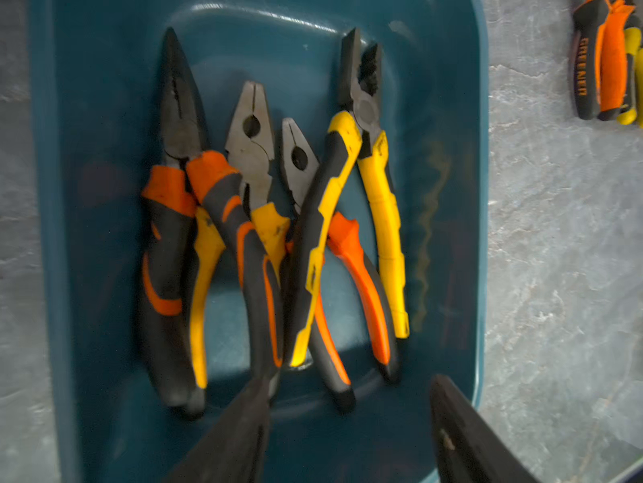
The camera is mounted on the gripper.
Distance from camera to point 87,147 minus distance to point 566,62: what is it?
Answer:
Close to -13.2 centimetres.
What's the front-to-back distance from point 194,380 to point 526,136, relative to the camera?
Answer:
9.5 centimetres farther.
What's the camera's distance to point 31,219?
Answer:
Somewhere near 13.6 centimetres.
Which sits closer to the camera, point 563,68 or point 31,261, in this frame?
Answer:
Point 31,261, I think.
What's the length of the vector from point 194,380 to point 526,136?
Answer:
Close to 28.5 centimetres.
